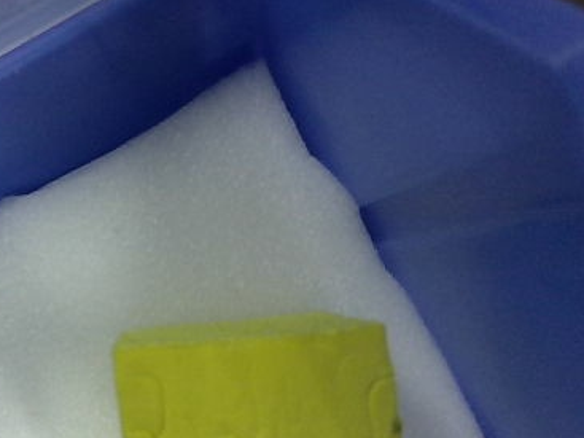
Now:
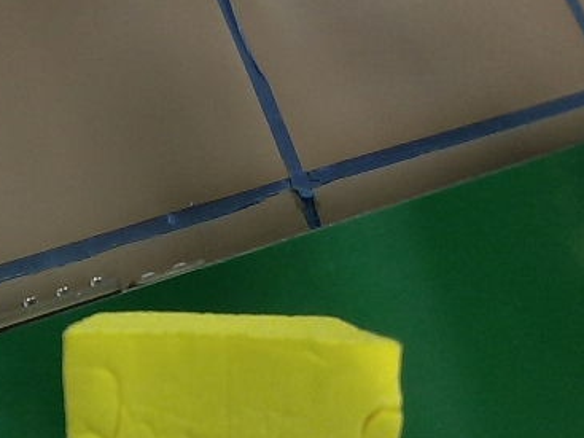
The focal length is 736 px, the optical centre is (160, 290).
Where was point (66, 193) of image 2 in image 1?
out of view
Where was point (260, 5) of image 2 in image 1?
out of view
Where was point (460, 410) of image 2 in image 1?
out of view
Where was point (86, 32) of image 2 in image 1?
out of view
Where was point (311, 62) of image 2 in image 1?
out of view
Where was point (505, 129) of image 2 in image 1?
out of view
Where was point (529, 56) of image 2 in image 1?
out of view
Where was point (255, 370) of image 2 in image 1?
moved
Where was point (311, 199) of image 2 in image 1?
out of view
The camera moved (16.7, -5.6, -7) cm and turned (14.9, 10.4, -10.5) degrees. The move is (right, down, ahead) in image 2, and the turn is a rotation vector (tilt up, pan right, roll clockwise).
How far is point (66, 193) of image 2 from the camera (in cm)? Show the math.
In image 1: out of view, so can't triangulate
Depth ≈ 37.4 cm
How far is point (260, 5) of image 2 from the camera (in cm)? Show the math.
In image 1: out of view, so can't triangulate
Depth ≈ 42.5 cm
